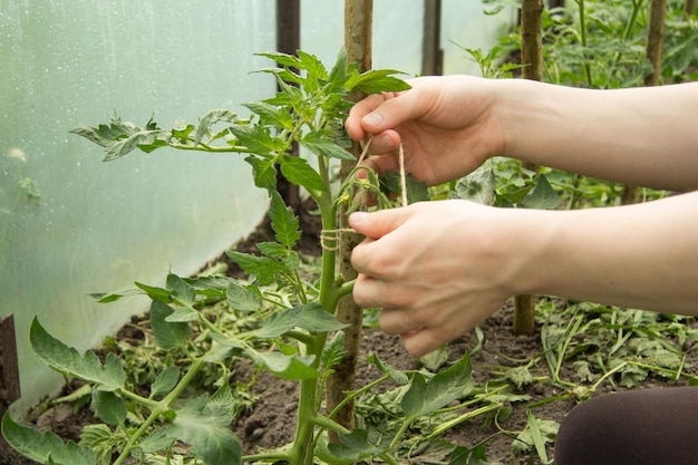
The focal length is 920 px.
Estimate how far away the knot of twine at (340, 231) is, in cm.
93.5
